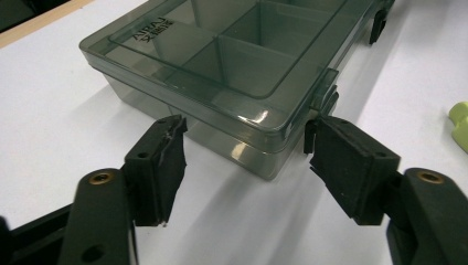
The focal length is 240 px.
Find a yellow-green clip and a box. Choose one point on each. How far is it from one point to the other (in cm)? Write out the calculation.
Yellow-green clip: at (458, 112), depth ≈ 13.4 cm
Box: at (230, 63), depth ≈ 12.1 cm
Difference across the image ≈ 13.1 cm
Depth difference = 13.4 - 12.1 = 1.3 cm
Total distance = √(difference across the image² + depth difference²) = √(13.1² + 1.3²) = 13.2 cm
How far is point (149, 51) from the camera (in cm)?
13.4
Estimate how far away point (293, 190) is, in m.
0.123
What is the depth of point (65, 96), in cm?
18.8
